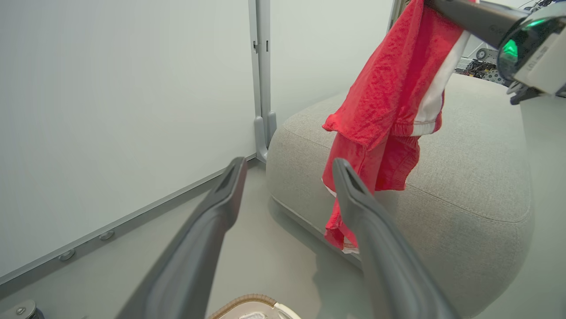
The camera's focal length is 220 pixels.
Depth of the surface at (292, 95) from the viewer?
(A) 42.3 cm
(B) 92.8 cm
B
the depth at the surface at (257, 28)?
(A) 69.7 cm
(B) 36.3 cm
A
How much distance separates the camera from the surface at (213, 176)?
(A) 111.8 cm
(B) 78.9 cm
B
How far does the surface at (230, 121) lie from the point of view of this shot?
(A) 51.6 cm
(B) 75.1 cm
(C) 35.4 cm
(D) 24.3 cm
B
